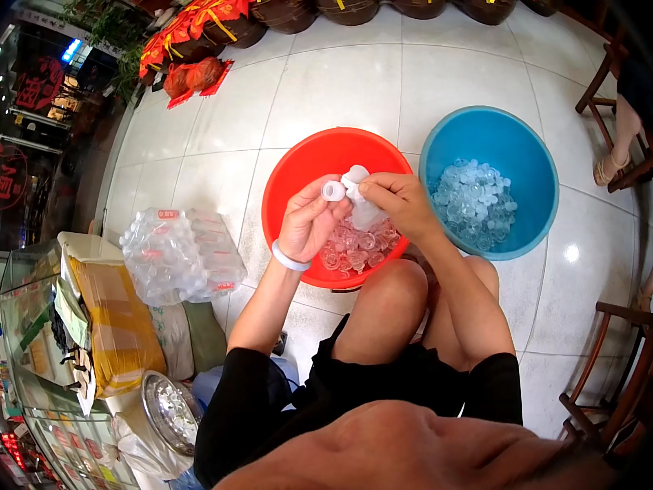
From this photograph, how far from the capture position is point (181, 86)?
120.2 centimetres

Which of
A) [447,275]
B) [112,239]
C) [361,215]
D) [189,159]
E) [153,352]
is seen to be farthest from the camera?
[112,239]

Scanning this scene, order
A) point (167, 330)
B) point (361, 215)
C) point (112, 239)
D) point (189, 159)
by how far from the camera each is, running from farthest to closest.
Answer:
point (112, 239), point (189, 159), point (167, 330), point (361, 215)

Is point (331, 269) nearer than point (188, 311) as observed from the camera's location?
Yes

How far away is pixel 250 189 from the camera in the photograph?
101.0 centimetres

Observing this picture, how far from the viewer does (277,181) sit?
0.575 meters

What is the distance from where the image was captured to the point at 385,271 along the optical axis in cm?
39.4

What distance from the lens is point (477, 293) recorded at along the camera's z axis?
0.886 feet

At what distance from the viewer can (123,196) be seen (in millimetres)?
1423

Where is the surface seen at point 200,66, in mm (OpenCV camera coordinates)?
(-734, -1078, 1071)

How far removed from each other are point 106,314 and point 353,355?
714 mm

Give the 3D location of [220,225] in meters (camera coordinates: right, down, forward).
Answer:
(-0.455, -0.086, 1.010)

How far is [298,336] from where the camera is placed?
0.879 metres

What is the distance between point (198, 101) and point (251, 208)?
87.8 centimetres

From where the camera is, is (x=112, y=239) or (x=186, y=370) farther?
(x=112, y=239)

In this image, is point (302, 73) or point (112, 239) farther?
point (112, 239)

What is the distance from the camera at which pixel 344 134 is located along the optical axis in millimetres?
529

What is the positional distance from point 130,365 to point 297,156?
0.787 m

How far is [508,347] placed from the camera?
0.840 feet

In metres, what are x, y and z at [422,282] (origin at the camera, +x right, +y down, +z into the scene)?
(0.150, 0.058, 0.370)

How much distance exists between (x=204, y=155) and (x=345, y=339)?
1.158 m

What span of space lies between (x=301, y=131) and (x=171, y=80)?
3.624ft

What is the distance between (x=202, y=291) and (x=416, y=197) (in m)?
0.824
